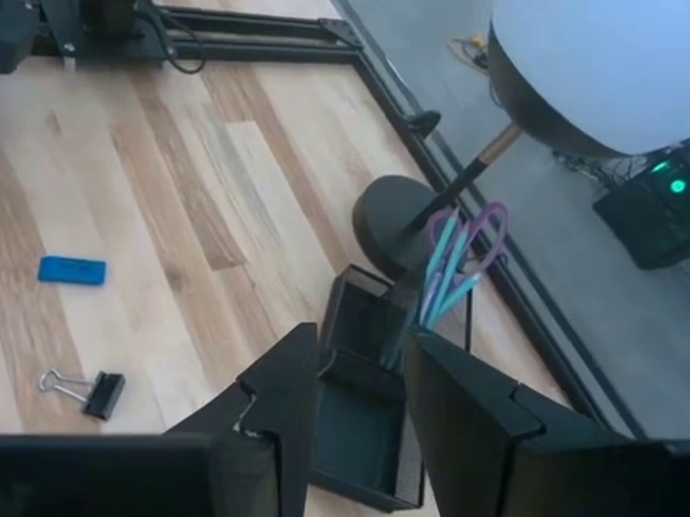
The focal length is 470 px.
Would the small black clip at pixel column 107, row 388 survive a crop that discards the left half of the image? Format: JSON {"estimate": "no"}
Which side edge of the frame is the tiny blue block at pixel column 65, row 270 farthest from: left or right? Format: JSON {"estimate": "right"}
